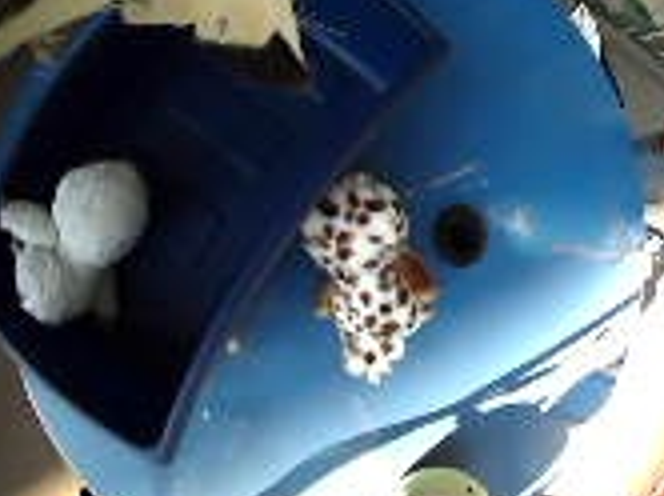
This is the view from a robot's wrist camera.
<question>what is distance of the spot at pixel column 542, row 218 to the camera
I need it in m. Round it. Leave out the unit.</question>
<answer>0.35</answer>
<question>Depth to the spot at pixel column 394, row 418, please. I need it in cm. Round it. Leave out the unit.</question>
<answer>31</answer>
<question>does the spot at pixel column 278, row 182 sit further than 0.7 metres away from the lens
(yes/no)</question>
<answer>No</answer>
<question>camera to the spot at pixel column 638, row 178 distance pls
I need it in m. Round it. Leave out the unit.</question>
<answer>0.41</answer>
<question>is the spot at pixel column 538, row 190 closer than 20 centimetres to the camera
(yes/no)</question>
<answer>No</answer>
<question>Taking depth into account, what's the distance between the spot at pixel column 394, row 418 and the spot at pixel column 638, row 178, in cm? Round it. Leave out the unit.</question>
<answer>68</answer>
